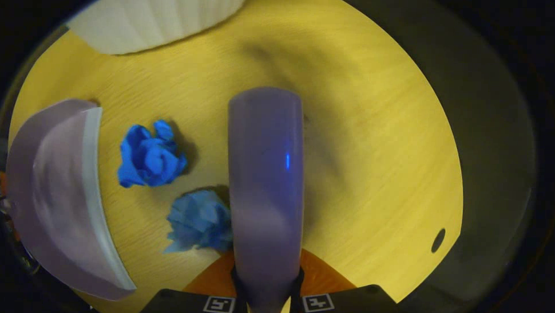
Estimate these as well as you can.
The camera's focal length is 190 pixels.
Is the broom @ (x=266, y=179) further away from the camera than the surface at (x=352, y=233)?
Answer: no
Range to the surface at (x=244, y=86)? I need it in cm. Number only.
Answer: 13
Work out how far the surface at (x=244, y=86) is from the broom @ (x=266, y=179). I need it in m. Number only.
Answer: 0.09
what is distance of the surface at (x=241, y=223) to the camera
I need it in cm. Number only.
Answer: 8
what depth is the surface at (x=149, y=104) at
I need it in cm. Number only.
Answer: 11
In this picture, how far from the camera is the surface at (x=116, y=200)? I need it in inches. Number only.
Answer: 4
